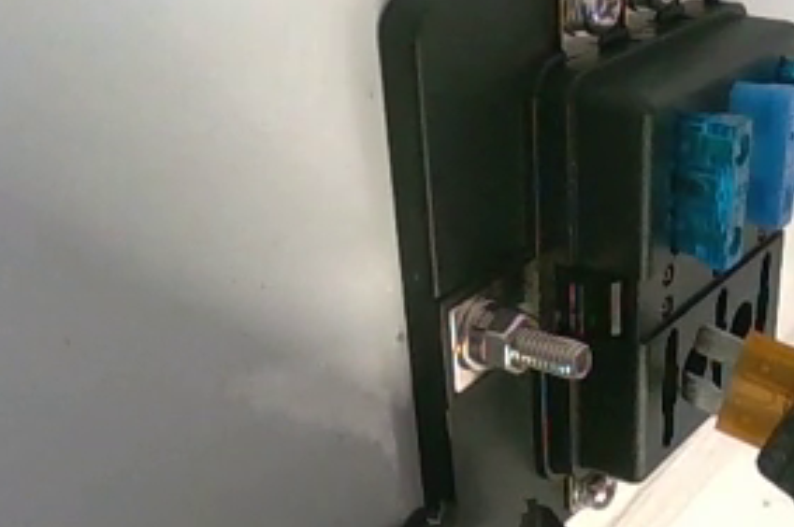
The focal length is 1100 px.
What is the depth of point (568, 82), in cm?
13.4
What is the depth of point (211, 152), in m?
0.106
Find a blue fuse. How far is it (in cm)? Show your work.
Position in the image: (714, 155)
Opposite edges: (704, 261), (716, 115)
Size in the image = √((716 - 704)² + (261 - 115)²) = 146 px
Actual size ≈ 1.8 cm
Distance = focal length × actual size / size in the image = 1100 × 1.8 / 146 = 13.6 cm
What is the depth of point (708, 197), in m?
0.136
